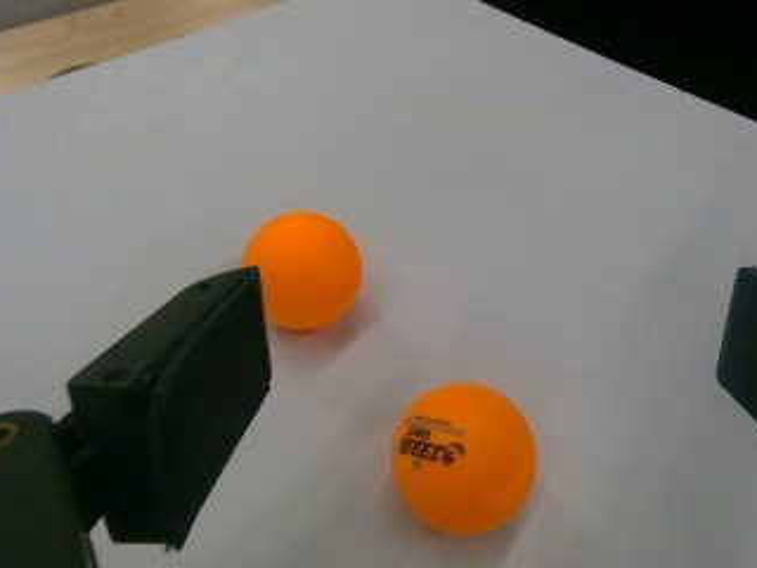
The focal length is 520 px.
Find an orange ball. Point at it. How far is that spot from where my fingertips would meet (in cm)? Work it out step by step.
Where the fingertips would meet: pixel (485, 293), depth ≈ 11.2 cm
Orange ball: pixel (462, 443), depth ≈ 12.6 cm
Forward = object depth - fingertip depth = 12.6 - 11.2 = 1.4 cm
Right of the fingertips ≈ -0.4 cm
Down from the fingertips ≈ 3.7 cm
Total distance = √(forward² + right² + down²) = √(1.4² + (-0.4)² + 3.7²) = 4.0 cm
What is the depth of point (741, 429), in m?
0.184
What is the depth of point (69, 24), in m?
0.332
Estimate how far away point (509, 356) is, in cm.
19.1
